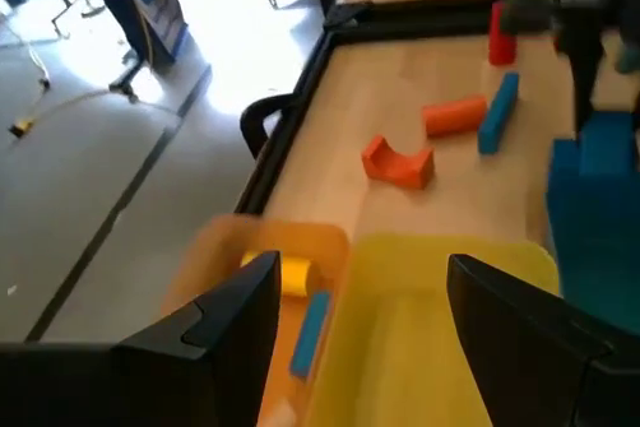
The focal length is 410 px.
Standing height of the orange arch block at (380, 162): 1.2 inches
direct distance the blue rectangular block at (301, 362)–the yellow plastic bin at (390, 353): 2.6 inches
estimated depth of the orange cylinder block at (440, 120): 16.0 inches
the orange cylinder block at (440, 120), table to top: 1.1 inches
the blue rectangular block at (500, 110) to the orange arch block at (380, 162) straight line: 4.8 inches
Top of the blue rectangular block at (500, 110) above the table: 1.1 inches
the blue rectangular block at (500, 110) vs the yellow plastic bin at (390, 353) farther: the blue rectangular block
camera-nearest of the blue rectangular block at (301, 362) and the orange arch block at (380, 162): the blue rectangular block
